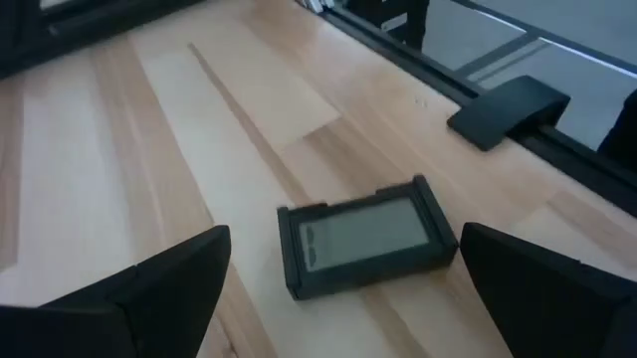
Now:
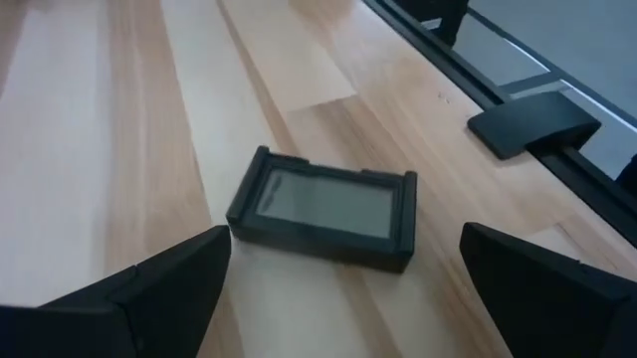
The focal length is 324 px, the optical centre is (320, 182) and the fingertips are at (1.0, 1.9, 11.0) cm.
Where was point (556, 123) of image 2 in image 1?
[530, 106]
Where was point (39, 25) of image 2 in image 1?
[37, 107]
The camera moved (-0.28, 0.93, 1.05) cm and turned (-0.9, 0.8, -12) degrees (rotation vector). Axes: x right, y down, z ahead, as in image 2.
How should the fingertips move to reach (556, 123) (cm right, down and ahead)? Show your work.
Match in image 1: (530, 106)
Lens distortion: small
With the camera's turn undone = (530, 106) rotated by (0.9, -0.8, 12) degrees = (536, 146)
Disparity in y = 146 - 123 = 23 px
Pixels from centre = 146 - 182 = -36 px
Depth = (focal length * move down - pixels from centre * move ahead) / disparity = (324 * 0.93 - (-36) * 1.05) / 23 = (301.32 - (-37.8)) / 23 = 339.12 / 23 = 14.7 cm
Right of the camera ≈ 10.9 cm
Down from the camera ≈ -2.7 cm
From the fingertips = (right, down, depth) - fingertips = (10.9, -2.7, 14.7) - (1.0, 1.9, 11.0) = (9.9, -4.6, 3.7) cm
Between the fingers? no
